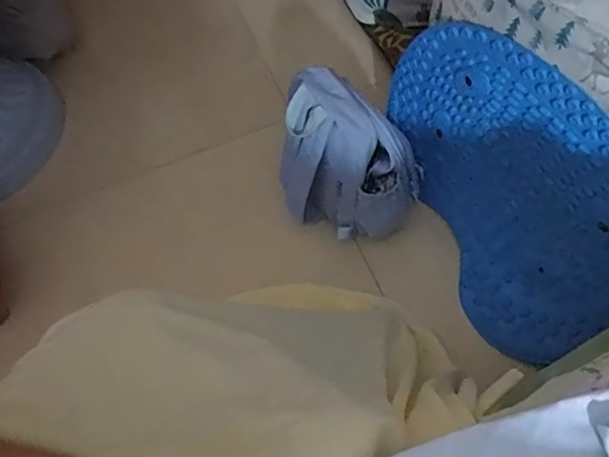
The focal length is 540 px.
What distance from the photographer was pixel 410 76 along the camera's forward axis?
104.5 centimetres

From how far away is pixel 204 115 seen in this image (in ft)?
6.19

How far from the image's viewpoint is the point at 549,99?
759 mm

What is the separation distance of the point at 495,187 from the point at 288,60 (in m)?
1.00

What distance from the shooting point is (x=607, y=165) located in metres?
0.74

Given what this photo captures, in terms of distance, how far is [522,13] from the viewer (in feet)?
2.41

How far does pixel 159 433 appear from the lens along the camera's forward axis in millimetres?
508

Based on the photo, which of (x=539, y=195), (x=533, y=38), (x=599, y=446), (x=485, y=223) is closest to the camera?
(x=599, y=446)

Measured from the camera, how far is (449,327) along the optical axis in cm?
105.4

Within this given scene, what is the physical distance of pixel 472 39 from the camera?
842 mm

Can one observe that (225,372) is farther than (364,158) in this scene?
No

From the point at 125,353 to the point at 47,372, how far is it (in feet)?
0.22

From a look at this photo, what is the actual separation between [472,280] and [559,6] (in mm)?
538

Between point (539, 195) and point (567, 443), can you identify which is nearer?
point (567, 443)

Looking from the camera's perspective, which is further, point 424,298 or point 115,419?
point 424,298

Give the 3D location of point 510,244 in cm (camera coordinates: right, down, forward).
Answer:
(38.3, 3.0, 96.9)

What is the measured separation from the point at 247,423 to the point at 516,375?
393 millimetres

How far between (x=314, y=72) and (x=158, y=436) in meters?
0.65

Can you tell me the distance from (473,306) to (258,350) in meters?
0.59

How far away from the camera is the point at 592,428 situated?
44.5 cm

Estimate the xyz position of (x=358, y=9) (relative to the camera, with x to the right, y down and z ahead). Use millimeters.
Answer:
(143, -570, 1387)

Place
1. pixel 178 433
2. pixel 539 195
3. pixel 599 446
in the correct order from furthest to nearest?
pixel 539 195 > pixel 178 433 > pixel 599 446

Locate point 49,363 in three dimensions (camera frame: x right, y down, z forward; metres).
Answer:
(-0.233, 0.124, 0.543)
